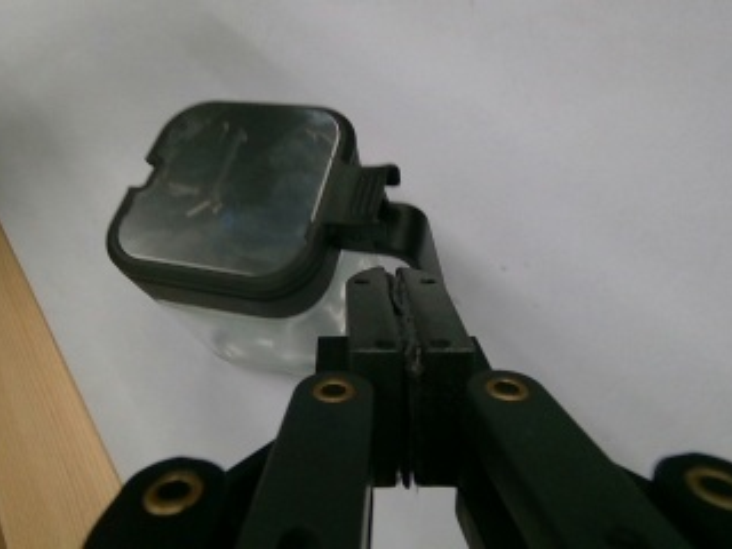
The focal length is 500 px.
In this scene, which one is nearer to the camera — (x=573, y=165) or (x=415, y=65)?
(x=573, y=165)

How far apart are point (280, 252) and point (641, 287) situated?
0.539 ft

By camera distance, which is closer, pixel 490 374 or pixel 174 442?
pixel 490 374

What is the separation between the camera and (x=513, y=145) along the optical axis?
0.27m

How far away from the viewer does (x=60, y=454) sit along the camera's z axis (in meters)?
0.22

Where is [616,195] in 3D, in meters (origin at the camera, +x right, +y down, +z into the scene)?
(0.121, -0.038, 0.244)

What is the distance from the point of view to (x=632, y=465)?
0.19 m

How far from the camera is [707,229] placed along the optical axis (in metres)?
0.23

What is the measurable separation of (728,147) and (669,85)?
4.8 cm

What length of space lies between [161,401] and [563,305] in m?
0.18

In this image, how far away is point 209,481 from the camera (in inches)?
2.24

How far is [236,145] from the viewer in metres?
0.17

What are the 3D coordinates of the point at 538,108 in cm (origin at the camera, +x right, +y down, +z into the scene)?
(9.5, -9.1, 27.6)

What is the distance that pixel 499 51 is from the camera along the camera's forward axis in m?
0.30

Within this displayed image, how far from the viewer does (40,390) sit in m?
0.23

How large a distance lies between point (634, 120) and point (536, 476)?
0.26 meters

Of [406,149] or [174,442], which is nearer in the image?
[174,442]

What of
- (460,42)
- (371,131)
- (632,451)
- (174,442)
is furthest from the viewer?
(460,42)

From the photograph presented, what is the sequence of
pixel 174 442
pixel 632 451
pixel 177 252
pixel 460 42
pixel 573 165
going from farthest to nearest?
pixel 460 42
pixel 573 165
pixel 174 442
pixel 632 451
pixel 177 252

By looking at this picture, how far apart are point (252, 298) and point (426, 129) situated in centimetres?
17.5

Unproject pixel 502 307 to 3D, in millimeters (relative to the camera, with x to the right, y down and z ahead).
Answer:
(60, 15, 224)

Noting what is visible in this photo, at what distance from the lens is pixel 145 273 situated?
15.1 centimetres

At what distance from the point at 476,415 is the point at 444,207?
194 millimetres
